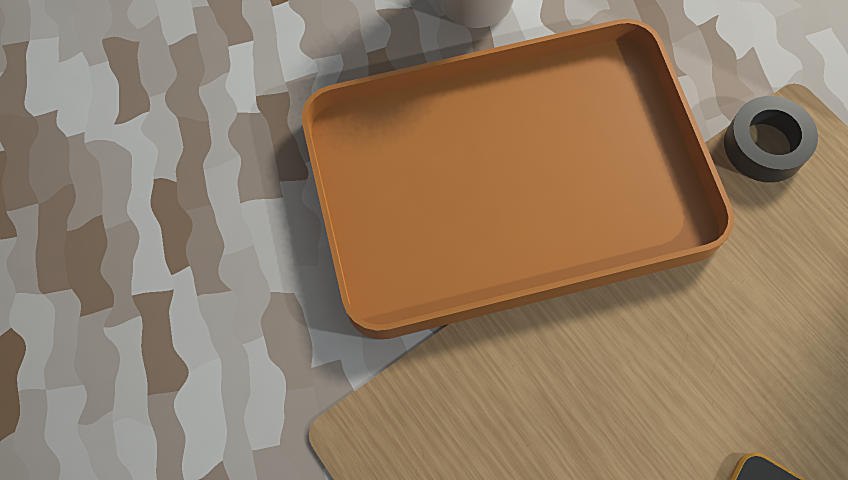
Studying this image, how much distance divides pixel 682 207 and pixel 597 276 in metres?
0.080

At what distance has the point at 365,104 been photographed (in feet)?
1.795

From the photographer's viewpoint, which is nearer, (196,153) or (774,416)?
(774,416)

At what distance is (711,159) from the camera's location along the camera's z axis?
0.508 metres

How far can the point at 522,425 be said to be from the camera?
0.474 metres

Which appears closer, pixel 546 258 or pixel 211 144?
pixel 546 258

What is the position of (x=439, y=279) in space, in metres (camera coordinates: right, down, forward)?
(0.009, 0.024, 0.503)

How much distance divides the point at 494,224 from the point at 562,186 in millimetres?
50

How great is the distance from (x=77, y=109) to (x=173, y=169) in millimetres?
83

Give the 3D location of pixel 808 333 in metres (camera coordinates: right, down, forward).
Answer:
(0.226, 0.055, 0.489)

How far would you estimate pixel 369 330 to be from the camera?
0.477 meters

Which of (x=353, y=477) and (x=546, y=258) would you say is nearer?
(x=353, y=477)

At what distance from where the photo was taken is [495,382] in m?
0.483

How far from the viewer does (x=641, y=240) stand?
50.9 cm

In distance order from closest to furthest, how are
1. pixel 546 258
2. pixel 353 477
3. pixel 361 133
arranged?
pixel 353 477
pixel 546 258
pixel 361 133

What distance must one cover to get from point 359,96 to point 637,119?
0.595ft

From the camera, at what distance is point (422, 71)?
0.538 meters

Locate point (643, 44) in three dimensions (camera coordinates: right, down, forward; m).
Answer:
(0.146, -0.130, 0.556)

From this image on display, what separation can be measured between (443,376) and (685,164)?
20.4 cm

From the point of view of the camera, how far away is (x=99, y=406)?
0.485 m

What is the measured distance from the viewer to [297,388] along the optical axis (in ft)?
1.595

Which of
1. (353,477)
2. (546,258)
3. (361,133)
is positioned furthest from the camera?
(361,133)

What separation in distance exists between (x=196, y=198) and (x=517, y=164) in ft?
0.674
